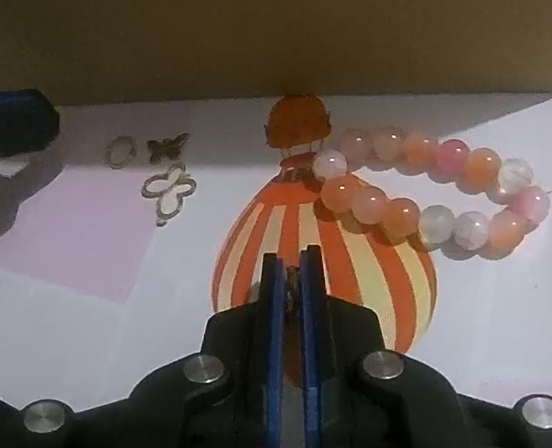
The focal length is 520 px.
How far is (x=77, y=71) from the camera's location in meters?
0.172

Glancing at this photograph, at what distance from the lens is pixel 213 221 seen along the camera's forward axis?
0.150 metres

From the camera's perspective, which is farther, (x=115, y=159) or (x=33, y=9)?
(x=115, y=159)

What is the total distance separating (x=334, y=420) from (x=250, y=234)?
0.077 meters

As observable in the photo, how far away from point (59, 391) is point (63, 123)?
0.108 meters

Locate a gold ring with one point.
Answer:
(120, 153)

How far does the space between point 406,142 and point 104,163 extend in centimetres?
10.4

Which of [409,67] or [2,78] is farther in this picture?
[2,78]

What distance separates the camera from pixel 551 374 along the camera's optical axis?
0.104m

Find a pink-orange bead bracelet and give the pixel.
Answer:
(425,189)

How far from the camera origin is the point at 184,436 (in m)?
0.070

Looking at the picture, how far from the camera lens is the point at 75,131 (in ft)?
0.615

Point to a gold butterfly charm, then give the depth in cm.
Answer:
(167, 144), 17.0 cm

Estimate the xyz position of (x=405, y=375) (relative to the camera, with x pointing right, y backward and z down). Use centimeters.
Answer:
(2.0, -7.9, 2.5)

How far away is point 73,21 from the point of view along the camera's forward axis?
0.147 meters

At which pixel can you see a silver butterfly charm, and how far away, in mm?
(169, 193), 160 mm

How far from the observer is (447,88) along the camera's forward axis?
0.476ft

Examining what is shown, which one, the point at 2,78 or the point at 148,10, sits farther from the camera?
the point at 2,78

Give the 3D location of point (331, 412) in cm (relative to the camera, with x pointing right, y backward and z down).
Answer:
(0.8, -7.5, 2.9)

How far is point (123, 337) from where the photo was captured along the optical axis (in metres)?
0.141

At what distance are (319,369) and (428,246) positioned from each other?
5.8 centimetres
